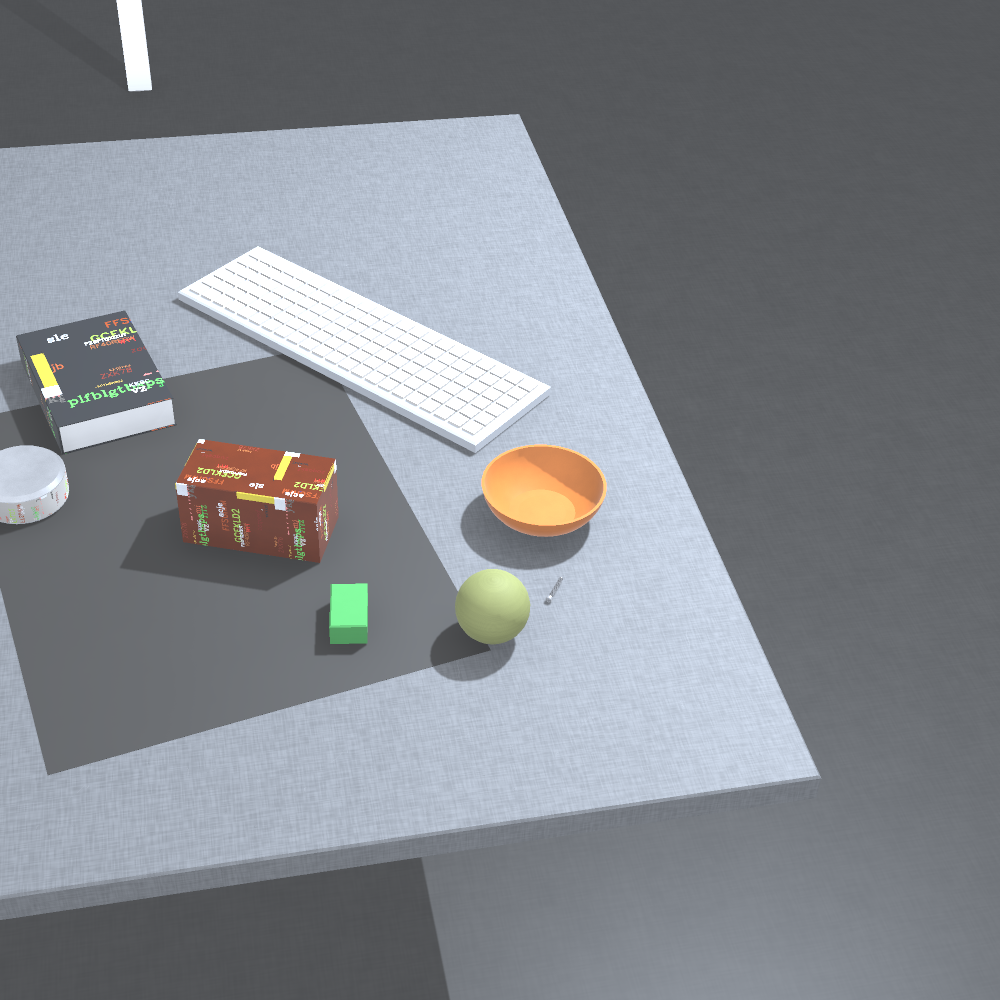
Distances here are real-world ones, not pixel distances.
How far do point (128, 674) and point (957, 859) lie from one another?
1231 mm

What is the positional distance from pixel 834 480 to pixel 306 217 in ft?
3.76

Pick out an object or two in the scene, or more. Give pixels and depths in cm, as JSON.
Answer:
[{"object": "bowl", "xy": [543, 489], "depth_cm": 154.3}, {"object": "box", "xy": [258, 500], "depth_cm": 141.9}]

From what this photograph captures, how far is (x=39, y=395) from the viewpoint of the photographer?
1607 millimetres

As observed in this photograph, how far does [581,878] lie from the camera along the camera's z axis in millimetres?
2031

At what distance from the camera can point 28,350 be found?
5.375 ft

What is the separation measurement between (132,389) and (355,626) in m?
0.41

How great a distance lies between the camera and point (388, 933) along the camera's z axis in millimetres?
1959

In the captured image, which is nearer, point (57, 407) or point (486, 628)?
point (486, 628)

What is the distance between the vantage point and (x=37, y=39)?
386.8 centimetres

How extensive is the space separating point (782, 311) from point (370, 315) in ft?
4.91

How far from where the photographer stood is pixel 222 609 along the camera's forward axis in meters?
1.41

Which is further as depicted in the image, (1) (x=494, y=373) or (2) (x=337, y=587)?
(1) (x=494, y=373)

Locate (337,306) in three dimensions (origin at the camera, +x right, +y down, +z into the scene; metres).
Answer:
(-0.184, -0.219, 1.752)

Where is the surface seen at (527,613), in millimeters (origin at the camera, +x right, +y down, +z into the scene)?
(24, 100, 1362)

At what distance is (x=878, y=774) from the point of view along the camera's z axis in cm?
218.0

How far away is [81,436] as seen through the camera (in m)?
1.56

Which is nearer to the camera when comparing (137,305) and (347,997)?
(137,305)
